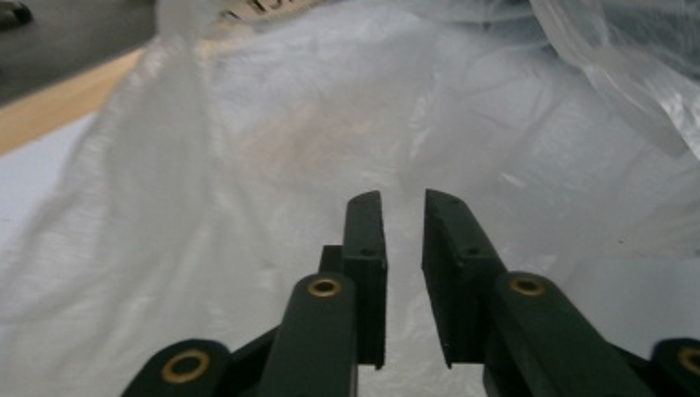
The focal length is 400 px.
Input: How far away does the bag located at (340, 119) sit from the point where this was shot (centimeters)? Number only.
Output: 33.8
Input: How far away from the viewer does the spot at (145, 0) sit (centimeters)? Number only.
Output: 165.4
Input: Please tell me the depth of the spot at (395, 295) as seen from the camera. [centimeters] Number only.
Output: 24.4
Input: Measure how far the bag located at (340, 119) and the spot at (335, 79) are from each other. [centimeters] Number only.
Output: 4.8
